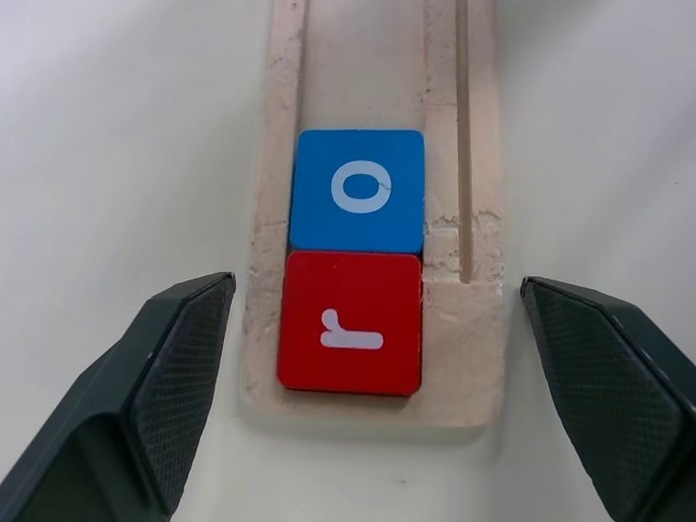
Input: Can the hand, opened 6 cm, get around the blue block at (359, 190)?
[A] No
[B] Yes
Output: B
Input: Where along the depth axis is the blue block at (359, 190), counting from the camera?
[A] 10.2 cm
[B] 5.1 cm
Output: A
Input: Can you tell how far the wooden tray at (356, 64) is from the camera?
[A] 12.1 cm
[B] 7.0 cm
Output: A
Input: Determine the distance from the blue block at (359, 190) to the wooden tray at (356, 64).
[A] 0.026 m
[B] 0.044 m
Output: B
